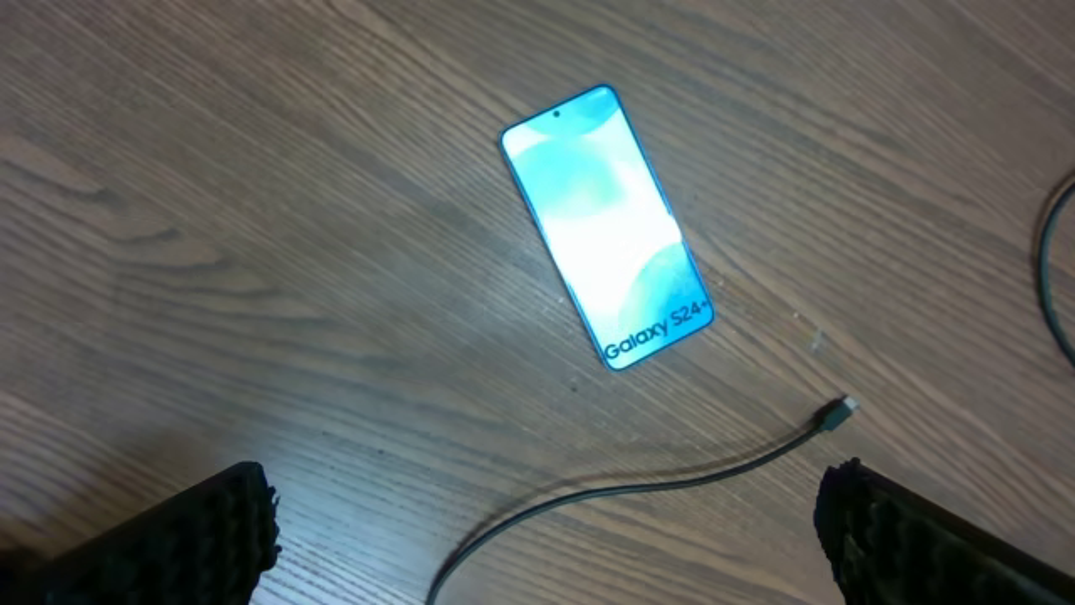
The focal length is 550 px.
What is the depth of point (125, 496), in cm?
30.1
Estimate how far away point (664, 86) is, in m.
0.327
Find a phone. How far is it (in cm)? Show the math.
Location: (588, 184)
Edges: (552, 108), (664, 347)
Apparent size = sqrt((664 - 552)^2 + (347 - 108)^2) = 264 px
True size: about 15.4 cm
Distance = focal length * true size / apparent size = 550 * 15.4 / 264 = 32.1 cm
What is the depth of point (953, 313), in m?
0.363
